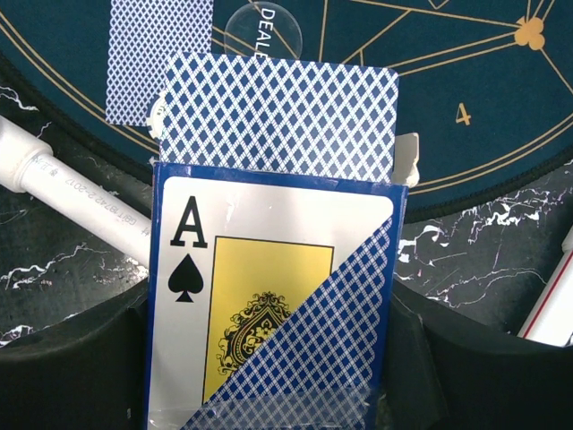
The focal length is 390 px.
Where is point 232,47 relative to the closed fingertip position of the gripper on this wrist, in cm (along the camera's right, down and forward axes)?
(-2.8, -12.8, 9.9)

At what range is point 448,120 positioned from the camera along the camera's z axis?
0.887 ft

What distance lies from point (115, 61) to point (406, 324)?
0.23 m

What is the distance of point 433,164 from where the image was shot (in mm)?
270

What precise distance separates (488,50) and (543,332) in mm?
195

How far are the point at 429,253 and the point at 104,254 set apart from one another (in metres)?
0.22

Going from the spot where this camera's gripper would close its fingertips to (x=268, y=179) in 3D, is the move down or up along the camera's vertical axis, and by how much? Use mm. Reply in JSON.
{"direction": "up", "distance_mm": 30}

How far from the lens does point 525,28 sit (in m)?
0.28

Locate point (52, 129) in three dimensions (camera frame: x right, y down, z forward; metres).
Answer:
(-0.148, -0.054, 0.239)

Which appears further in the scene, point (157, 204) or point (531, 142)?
point (531, 142)

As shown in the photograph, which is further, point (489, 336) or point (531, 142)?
point (531, 142)

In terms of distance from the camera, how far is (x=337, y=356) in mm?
103

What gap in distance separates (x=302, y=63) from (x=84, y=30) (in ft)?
0.66

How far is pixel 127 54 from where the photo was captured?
0.24m

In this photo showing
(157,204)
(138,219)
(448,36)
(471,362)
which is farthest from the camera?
(448,36)

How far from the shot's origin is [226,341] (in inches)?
3.98

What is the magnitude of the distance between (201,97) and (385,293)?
71 mm

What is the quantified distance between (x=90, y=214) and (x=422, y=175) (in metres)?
0.21

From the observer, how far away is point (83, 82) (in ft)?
0.78

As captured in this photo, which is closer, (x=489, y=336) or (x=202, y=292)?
(x=489, y=336)

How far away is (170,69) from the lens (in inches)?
3.99

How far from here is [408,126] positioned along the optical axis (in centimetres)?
26.6

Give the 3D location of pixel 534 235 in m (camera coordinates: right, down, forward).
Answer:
(0.179, 0.015, 0.284)

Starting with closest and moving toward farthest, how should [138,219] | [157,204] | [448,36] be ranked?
[157,204]
[138,219]
[448,36]

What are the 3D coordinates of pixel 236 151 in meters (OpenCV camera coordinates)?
(-0.013, -0.016, 0.101)

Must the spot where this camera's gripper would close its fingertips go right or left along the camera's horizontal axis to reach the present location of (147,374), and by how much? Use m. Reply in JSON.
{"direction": "left", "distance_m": 0.029}

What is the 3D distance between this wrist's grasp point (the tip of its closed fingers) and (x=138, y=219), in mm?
115
